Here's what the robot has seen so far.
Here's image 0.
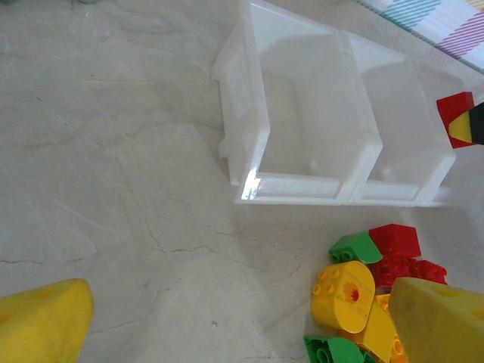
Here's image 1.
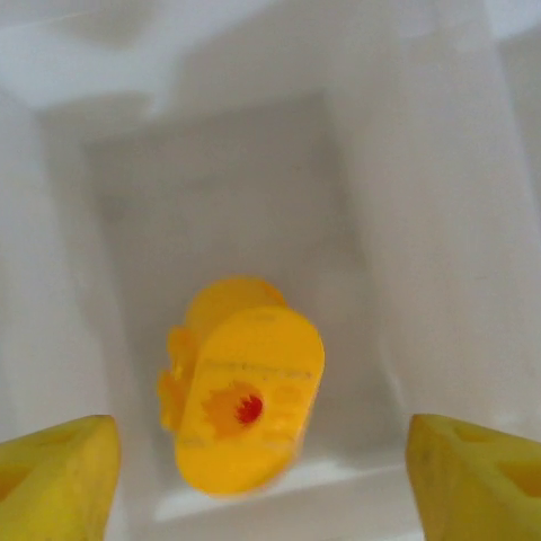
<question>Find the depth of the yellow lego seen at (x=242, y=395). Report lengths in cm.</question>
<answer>10.0</answer>
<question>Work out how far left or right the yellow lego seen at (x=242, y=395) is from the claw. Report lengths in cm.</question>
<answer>left: 0.4</answer>
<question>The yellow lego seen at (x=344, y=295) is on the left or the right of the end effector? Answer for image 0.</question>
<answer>right</answer>
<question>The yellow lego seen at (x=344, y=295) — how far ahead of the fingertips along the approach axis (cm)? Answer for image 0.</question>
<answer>11.7</answer>
